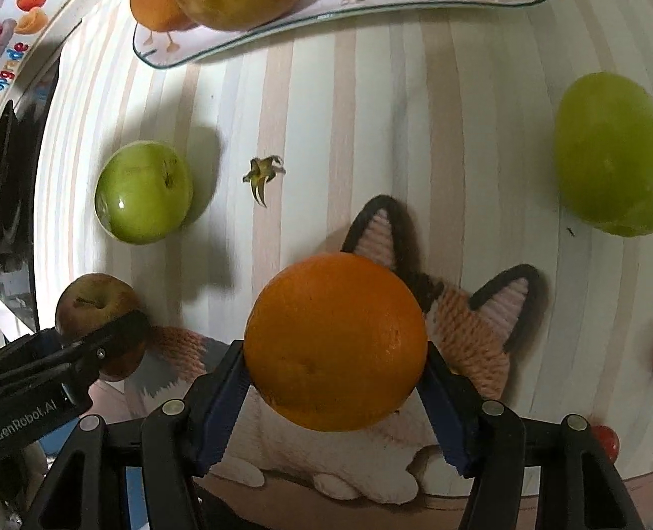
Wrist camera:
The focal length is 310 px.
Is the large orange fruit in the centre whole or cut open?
The large orange fruit in the centre is whole.
Which of the orange @ (337, 342) and the small green apple @ (144, 192) is at the front, depth-wise? Reply in plain English.
The orange is in front.
Where along the depth axis is the dried green calyx @ (261, 174), counting from the camera? (Unit: centimeters) Reply in plain English.
It's 14.3cm away.
Depth to pixel (441, 219), please. (Unit: centimeters) Reply in plain English.
That's 11.9cm.
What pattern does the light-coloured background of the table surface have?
It has a pattern of stripes in pale, muted tones.
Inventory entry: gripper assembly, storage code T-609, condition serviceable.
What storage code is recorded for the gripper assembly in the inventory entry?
The storage code recorded for the gripper assembly is T-609.
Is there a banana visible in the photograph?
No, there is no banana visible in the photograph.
